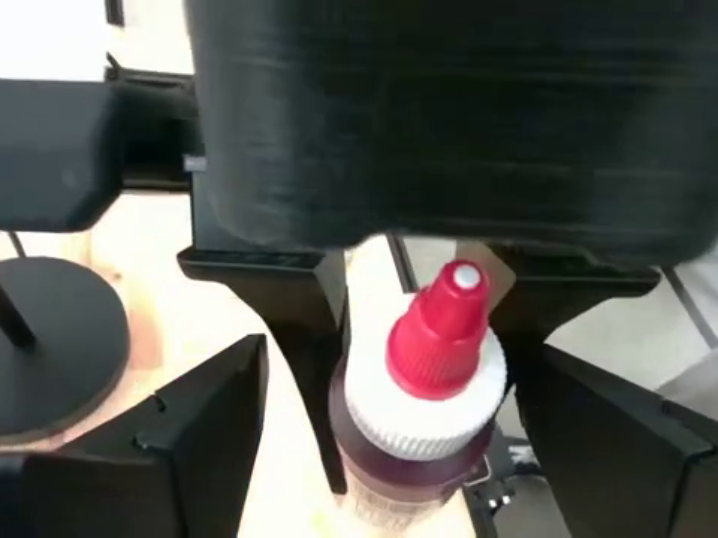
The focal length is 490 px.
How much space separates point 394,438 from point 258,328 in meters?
0.396

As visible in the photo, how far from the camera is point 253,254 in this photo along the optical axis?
0.092m

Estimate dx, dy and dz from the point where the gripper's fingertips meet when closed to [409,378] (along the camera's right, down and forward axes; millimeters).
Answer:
(-1, -3, -35)

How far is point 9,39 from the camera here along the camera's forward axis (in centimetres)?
15.2

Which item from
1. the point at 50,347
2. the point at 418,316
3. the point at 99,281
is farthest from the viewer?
the point at 99,281

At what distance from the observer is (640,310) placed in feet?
6.315

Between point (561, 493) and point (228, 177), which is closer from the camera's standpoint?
point (228, 177)

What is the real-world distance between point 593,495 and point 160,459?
0.067m

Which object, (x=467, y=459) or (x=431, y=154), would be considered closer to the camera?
(x=431, y=154)

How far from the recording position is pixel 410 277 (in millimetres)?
539

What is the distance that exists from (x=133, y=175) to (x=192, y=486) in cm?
7.0

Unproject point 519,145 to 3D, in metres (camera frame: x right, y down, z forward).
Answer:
(0.011, -0.009, 0.035)

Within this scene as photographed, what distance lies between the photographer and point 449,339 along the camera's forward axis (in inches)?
2.68

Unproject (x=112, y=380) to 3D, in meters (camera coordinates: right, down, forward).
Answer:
(-0.194, 0.088, 0.377)

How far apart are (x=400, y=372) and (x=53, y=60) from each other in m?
0.167

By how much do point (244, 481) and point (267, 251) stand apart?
43 millimetres

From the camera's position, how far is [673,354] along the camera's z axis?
1843 mm

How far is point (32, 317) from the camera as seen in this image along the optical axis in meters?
0.377

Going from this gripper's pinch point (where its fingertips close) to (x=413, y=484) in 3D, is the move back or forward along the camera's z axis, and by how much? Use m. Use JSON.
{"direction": "back", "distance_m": 0.024}

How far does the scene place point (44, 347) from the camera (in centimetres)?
36.8

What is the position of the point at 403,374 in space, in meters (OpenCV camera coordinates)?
(0.007, 0.016, 0.075)

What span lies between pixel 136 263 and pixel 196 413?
433mm

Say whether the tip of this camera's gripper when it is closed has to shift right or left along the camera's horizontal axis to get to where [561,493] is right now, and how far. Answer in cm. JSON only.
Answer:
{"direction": "right", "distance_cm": 2.8}

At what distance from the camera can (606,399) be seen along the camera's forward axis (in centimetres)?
7.5

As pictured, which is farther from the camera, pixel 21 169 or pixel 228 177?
pixel 21 169

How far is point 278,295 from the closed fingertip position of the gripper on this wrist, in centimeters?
3.2

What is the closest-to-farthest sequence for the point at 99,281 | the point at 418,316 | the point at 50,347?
1. the point at 418,316
2. the point at 50,347
3. the point at 99,281
